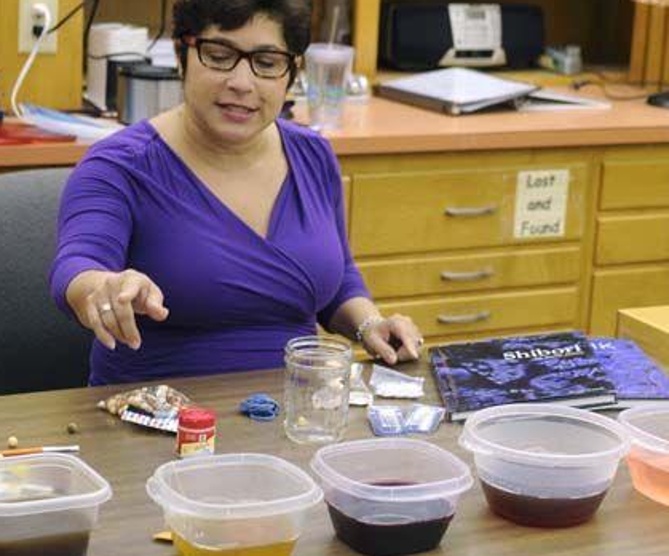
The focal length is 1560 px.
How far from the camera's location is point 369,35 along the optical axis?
376cm

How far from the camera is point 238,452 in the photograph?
1.69 metres

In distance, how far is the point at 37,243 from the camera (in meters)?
2.25

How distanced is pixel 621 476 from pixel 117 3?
241 centimetres

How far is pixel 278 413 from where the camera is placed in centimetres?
184

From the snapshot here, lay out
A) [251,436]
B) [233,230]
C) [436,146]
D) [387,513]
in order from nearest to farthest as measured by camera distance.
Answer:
1. [387,513]
2. [251,436]
3. [233,230]
4. [436,146]

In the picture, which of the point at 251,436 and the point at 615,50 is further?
the point at 615,50

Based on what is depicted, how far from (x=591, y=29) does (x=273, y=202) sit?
251cm

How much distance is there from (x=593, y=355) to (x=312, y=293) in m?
0.42

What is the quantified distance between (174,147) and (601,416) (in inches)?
29.5

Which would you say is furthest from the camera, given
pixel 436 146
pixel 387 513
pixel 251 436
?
pixel 436 146

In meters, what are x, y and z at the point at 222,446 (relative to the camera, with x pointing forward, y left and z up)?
(1.73, 0.12, -0.19)

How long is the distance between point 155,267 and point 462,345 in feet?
1.38

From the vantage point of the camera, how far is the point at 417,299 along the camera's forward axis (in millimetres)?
3413

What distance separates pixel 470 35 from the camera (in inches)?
158

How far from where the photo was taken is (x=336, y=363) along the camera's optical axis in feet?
5.90

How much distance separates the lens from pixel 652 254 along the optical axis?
12.0ft

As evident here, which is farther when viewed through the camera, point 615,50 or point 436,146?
point 615,50

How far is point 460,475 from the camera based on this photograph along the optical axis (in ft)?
5.01

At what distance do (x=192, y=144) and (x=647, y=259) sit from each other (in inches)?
69.8

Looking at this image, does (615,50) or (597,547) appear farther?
(615,50)

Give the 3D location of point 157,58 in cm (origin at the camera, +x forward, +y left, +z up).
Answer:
(347, 39, 49)

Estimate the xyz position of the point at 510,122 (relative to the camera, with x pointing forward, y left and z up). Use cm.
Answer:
(346, -39, 35)
